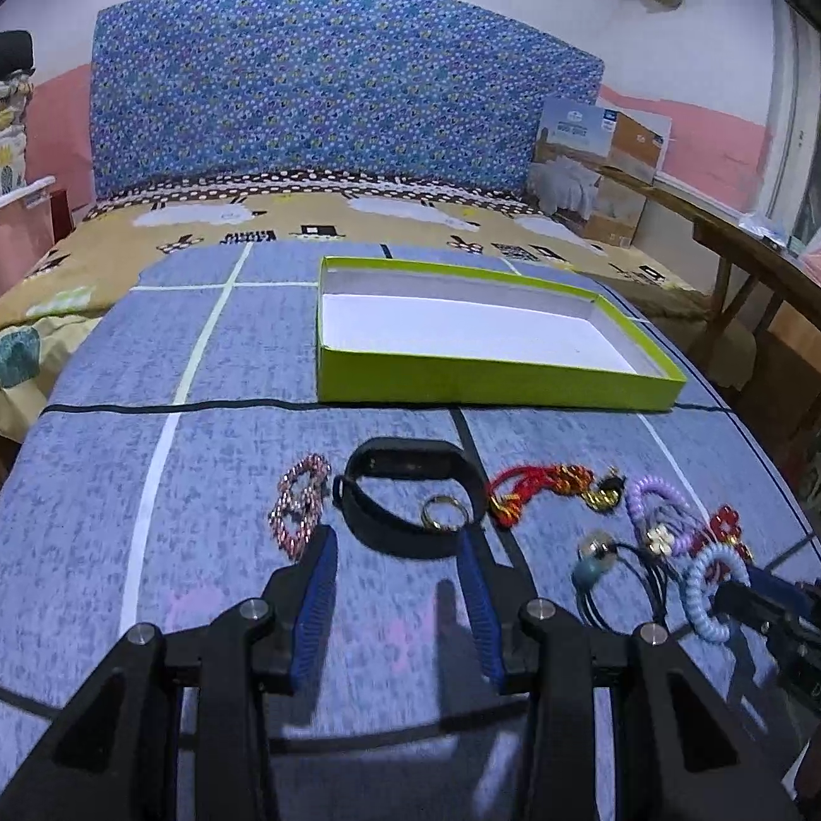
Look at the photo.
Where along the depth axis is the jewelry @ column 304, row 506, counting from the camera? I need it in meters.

Around 0.160 meters.

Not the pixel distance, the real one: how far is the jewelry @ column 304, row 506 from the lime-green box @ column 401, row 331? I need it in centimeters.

Around 16.3 centimeters.

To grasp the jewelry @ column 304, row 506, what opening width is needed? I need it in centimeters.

Around 2.0 centimeters.

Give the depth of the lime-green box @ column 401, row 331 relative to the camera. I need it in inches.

Around 10.9 inches.

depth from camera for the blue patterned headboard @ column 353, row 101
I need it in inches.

Around 37.7 inches.

